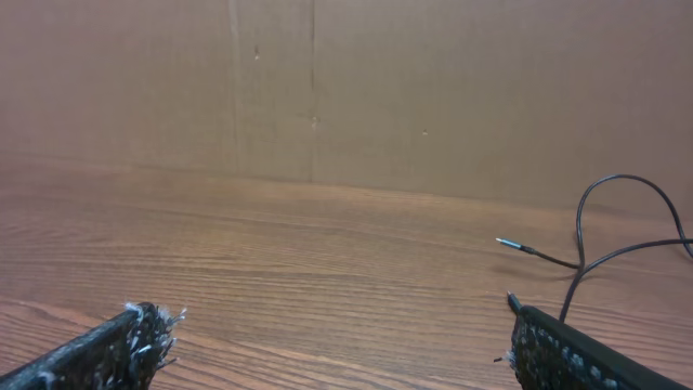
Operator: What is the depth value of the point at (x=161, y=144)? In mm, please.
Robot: 703 millimetres.
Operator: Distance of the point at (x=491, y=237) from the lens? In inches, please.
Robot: 19.6 inches.
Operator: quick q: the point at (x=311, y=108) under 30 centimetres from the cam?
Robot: No.
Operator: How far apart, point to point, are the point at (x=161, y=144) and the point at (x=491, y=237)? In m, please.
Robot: 0.631 metres.
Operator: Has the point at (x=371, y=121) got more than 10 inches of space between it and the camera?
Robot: Yes.
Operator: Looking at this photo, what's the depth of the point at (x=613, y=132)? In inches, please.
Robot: 21.1 inches.
